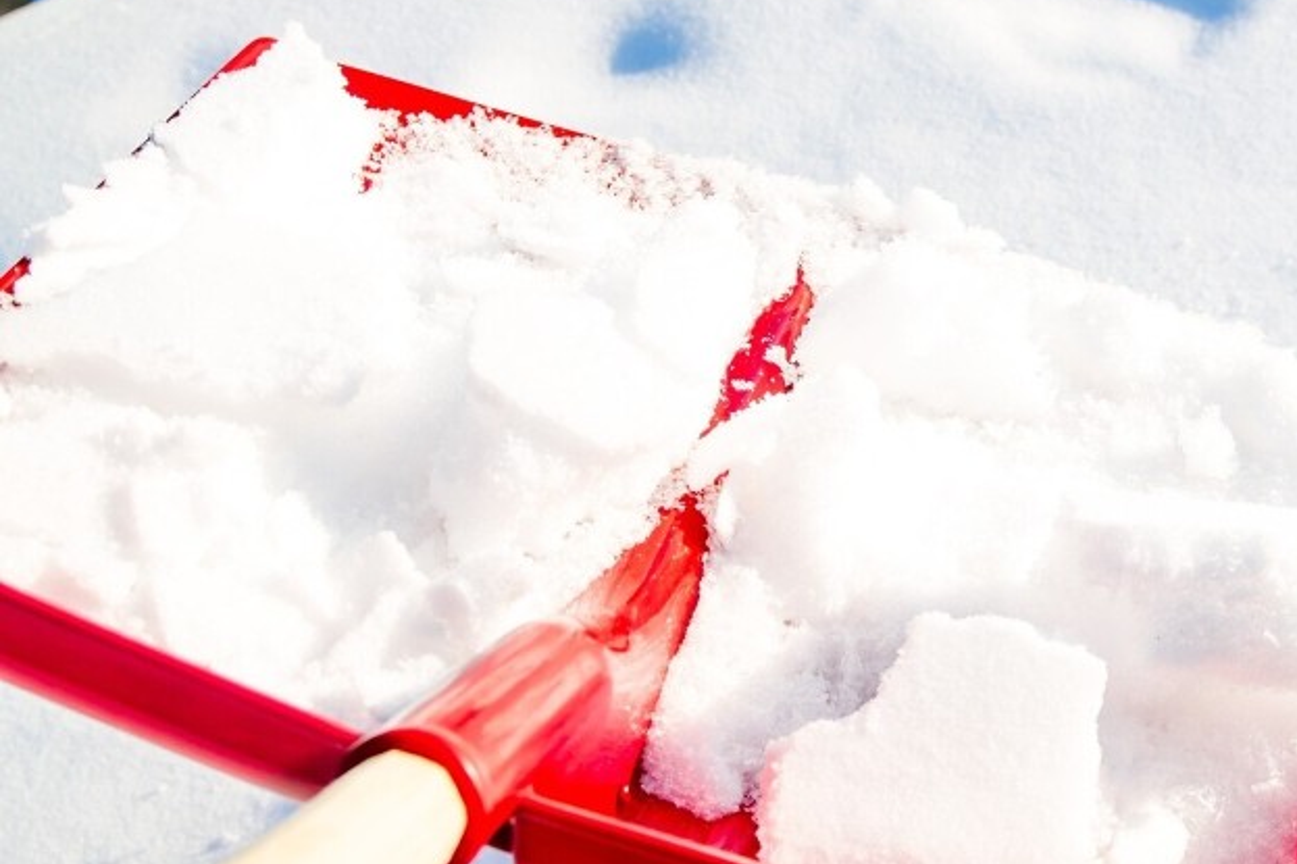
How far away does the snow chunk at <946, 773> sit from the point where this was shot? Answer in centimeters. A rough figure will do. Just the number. 59
